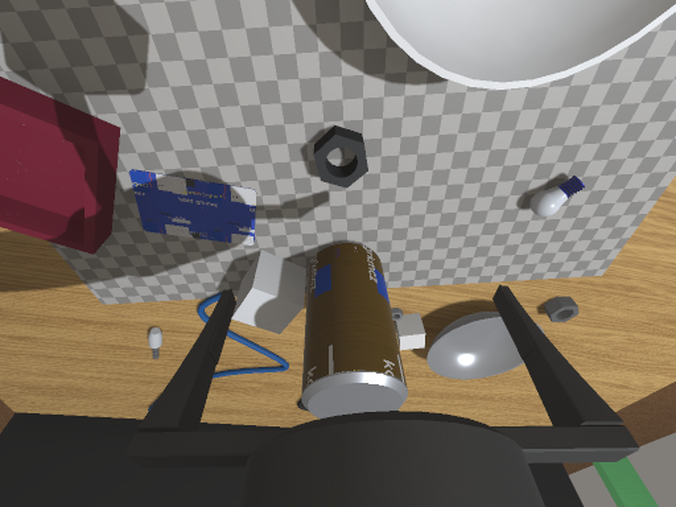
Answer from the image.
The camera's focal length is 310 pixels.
Along the optical axis, the card near [194, 207] is offset behind point [358, 324] by 0.039 metres.
Going straight from the block near [271, 293] to the nut near [346, 170] covers 0.108 metres.
Comparing point [56, 287] with the bulb near [555, 197], the object at greater depth is point [56, 287].
The block near [271, 293] appears at a camera distance of 0.236 metres.
For the can near [350, 336] versus point [19, 293], the deeper object is point [19, 293].
